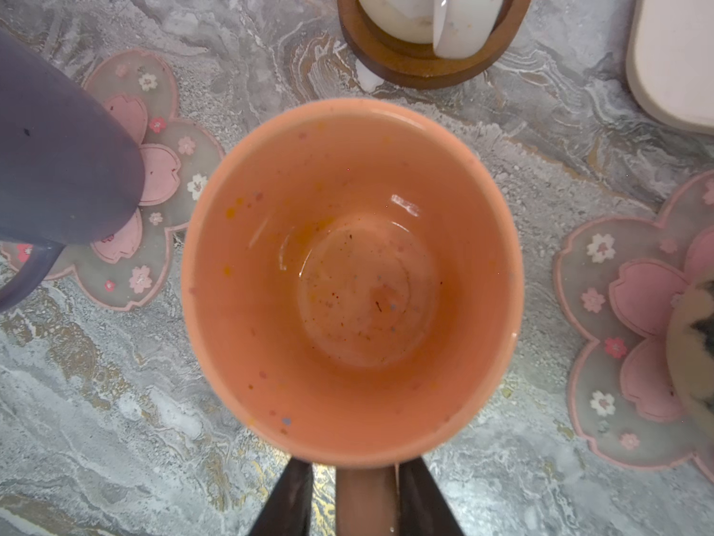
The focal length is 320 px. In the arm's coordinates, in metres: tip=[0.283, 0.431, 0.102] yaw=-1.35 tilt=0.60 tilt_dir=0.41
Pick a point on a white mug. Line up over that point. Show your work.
White mug: at (398, 19)
Spot straight below the gripper: (349, 461)
Error right in the picture ≈ 0.019 m
Error up in the picture ≈ 0.176 m
Picture right, in the arm's axes = (cos(yaw), sin(yaw)) = (cos(-1.35), sin(-1.35)) = (0.219, -0.976)
Picture up, in the arm's axes = (-sin(yaw), cos(yaw)) = (0.976, 0.219)
Move = error right * picture right + error up * picture up = 0.019 * (0.219, -0.976) + 0.176 * (0.976, 0.219) = (0.176, 0.020) m
New position = tip + move = (0.283, 0.431) + (0.176, 0.020) = (0.459, 0.451) m
Length of the move = sqrt(0.176^2 + 0.020^2) = 0.177 m
Already lined up (within 0.02 m)? 0.177 >= 0.02, so no
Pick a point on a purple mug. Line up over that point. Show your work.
Purple mug: at (27, 163)
Spot straight below the gripper: (349, 461)
Error right in the picture ≈ -0.134 m
Error up in the picture ≈ 0.100 m
Picture right, in the arm's axes = (cos(yaw), sin(yaw)) = (cos(-1.35), sin(-1.35)) = (0.219, -0.976)
Picture up, in the arm's axes = (-sin(yaw), cos(yaw)) = (0.976, 0.219)
Move = error right * picture right + error up * picture up = -0.134 * (0.219, -0.976) + 0.100 * (0.976, 0.219) = (0.068, 0.153) m
New position = tip + move = (0.283, 0.431) + (0.068, 0.153) = (0.351, 0.584) m
Length of the move = sqrt(0.068^2 + 0.153^2) = 0.167 m
Already lined up (within 0.02 m)? 0.167 >= 0.02, so no
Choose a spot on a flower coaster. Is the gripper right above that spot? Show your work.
Flower coaster: at (170, 163)
Spot straight below the gripper: (349, 461)
Error right in the picture ≈ -0.123 m
Error up in the picture ≈ 0.130 m
Picture right, in the arm's axes = (cos(yaw), sin(yaw)) = (cos(-1.35), sin(-1.35)) = (0.219, -0.976)
Picture up, in the arm's axes = (-sin(yaw), cos(yaw)) = (0.976, 0.219)
Move = error right * picture right + error up * picture up = -0.123 * (0.219, -0.976) + 0.130 * (0.976, 0.219) = (0.100, 0.149) m
New position = tip + move = (0.283, 0.431) + (0.100, 0.149) = (0.383, 0.580) m
Length of the move = sqrt(0.100^2 + 0.149^2) = 0.179 m
Lined up (within 0.02 m)? 0.179 >= 0.02, so no
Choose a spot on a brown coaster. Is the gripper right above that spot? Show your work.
Brown coaster: at (417, 74)
Spot straight below the gripper: (349, 461)
Error right in the picture ≈ 0.030 m
Error up in the picture ≈ 0.164 m
Picture right, in the arm's axes = (cos(yaw), sin(yaw)) = (cos(-1.35), sin(-1.35)) = (0.219, -0.976)
Picture up, in the arm's axes = (-sin(yaw), cos(yaw)) = (0.976, 0.219)
Move = error right * picture right + error up * picture up = 0.030 * (0.219, -0.976) + 0.164 * (0.976, 0.219) = (0.167, 0.007) m
New position = tip + move = (0.283, 0.431) + (0.167, 0.007) = (0.450, 0.438) m
Length of the move = sqrt(0.167^2 + 0.007^2) = 0.167 m
Lined up (within 0.02 m)? 0.167 >= 0.02, so no
